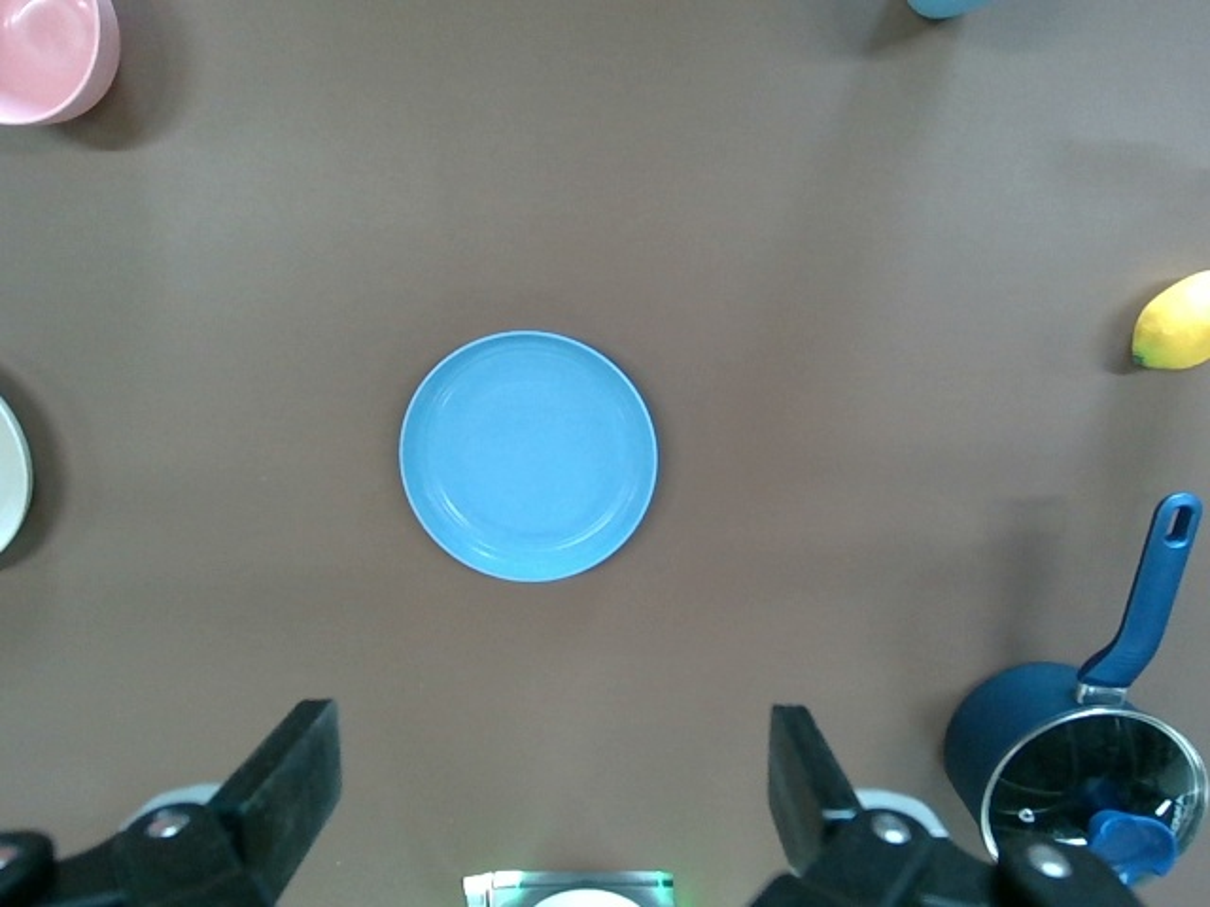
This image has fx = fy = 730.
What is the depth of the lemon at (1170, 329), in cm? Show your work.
Physical size ≈ 6.0 cm
Edges: (1170, 288), (1170, 369)
Size in the image = 369 − 288 = 81 px
Distance from the camera = focal length × physical size ÷ size in the image = 730 × 6.0 ÷ 81 = 54.1 cm
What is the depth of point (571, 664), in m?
0.630
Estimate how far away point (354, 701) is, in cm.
64.2
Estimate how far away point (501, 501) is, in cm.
59.1
